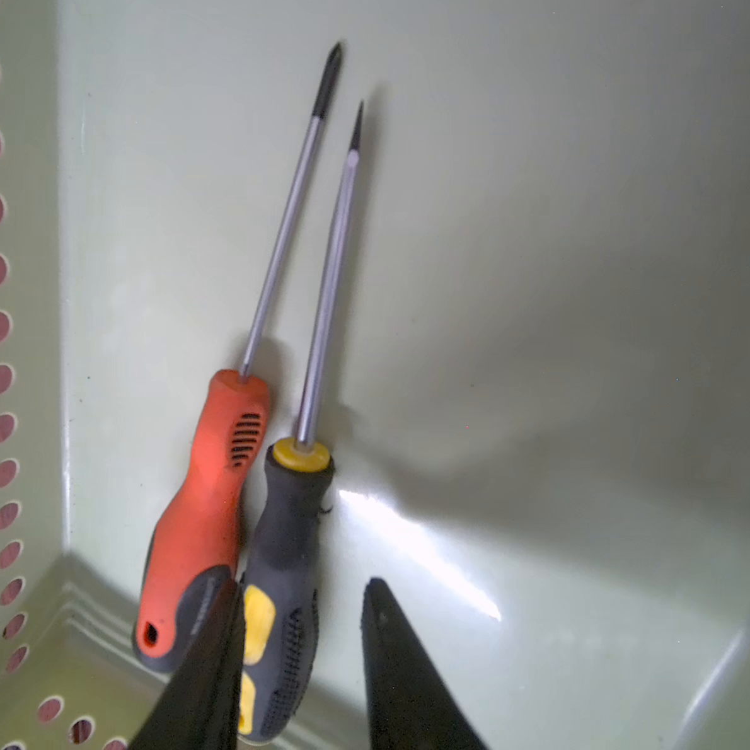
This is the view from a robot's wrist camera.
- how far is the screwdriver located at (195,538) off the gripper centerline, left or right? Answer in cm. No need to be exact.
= 3 to the left
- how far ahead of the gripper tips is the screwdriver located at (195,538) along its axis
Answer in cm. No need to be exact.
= 2
